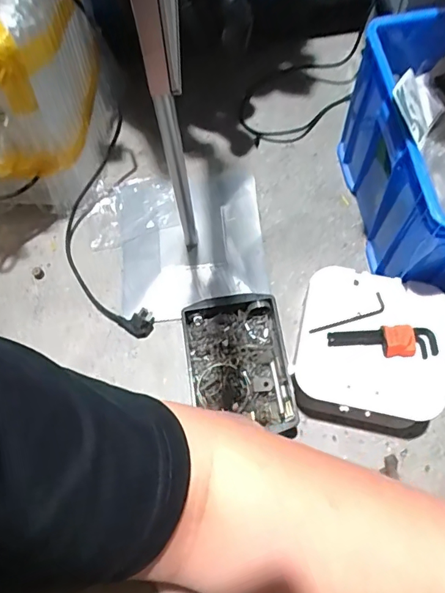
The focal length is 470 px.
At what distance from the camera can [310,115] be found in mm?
1127

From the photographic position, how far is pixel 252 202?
104.4 centimetres

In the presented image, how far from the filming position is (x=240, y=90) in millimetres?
1087

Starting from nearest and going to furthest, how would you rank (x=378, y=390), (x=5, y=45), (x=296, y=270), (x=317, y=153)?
1. (x=5, y=45)
2. (x=378, y=390)
3. (x=296, y=270)
4. (x=317, y=153)

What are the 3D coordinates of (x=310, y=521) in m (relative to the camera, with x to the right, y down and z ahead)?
(0.044, 0.112, 0.235)

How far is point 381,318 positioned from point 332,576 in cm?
62.2

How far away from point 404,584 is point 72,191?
941 millimetres

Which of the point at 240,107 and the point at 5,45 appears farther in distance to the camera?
the point at 240,107

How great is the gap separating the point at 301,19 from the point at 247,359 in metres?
0.830

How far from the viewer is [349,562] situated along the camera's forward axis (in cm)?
22.6

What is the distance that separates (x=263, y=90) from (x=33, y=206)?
0.593 meters

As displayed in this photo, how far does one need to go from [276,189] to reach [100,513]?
0.923 meters

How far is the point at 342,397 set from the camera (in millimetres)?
771

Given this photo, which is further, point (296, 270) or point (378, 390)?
point (296, 270)

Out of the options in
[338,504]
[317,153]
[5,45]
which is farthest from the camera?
[317,153]

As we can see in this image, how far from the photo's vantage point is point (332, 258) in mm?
974

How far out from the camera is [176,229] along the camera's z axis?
97.9 cm

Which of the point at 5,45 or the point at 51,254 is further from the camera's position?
the point at 51,254

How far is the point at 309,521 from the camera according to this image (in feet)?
0.771

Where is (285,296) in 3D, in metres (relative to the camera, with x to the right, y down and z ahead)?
(0.128, 0.001, 0.957)

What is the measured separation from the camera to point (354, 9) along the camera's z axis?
1.185 m

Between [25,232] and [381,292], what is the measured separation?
0.770 meters

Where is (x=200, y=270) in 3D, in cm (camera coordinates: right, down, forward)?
(-4.4, -5.3, 96.2)
